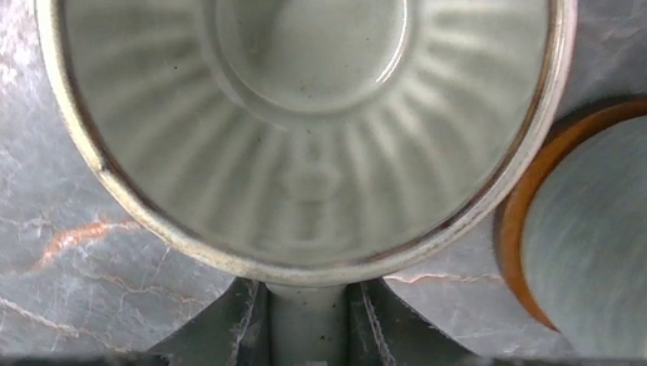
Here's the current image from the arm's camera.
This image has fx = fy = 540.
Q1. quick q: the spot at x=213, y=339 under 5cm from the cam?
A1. Nope

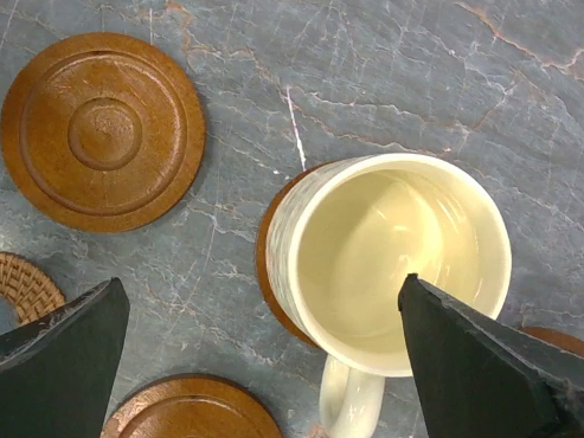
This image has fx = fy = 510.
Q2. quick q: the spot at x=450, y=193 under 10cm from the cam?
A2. Nope

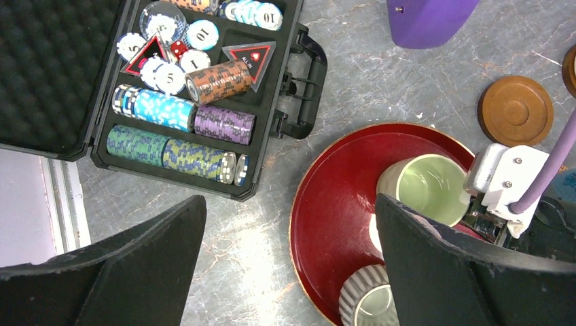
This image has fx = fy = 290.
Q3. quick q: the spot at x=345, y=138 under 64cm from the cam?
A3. Yep

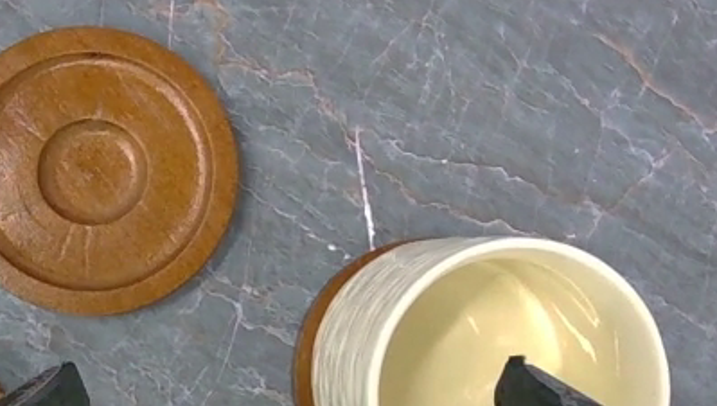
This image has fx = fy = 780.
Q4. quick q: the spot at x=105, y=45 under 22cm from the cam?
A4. Nope

